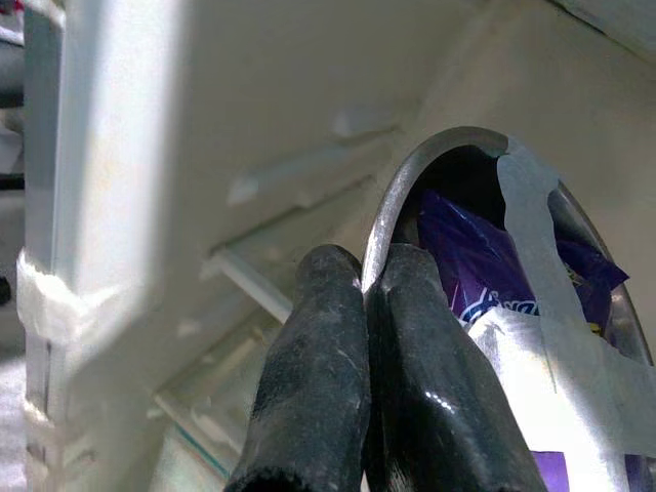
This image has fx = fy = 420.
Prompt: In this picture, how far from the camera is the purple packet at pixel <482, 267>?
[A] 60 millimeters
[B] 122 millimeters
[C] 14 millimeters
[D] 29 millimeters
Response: B

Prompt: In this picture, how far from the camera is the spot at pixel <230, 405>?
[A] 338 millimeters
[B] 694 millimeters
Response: A

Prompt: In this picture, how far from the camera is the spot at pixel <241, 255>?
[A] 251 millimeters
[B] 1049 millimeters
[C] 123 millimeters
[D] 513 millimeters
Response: A

